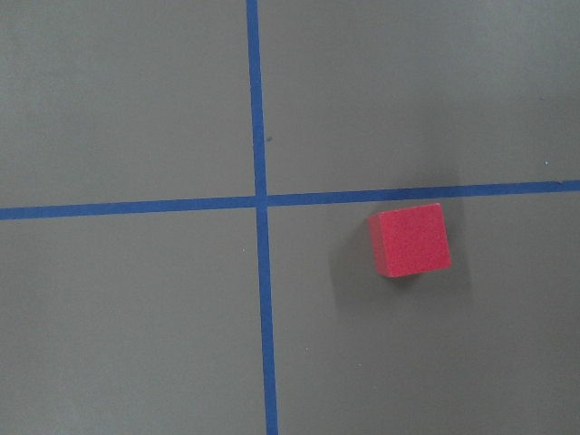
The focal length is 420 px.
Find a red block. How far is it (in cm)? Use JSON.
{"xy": [408, 236], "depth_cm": 32.5}
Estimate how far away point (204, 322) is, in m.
0.37
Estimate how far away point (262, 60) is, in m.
0.38
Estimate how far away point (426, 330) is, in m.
0.37
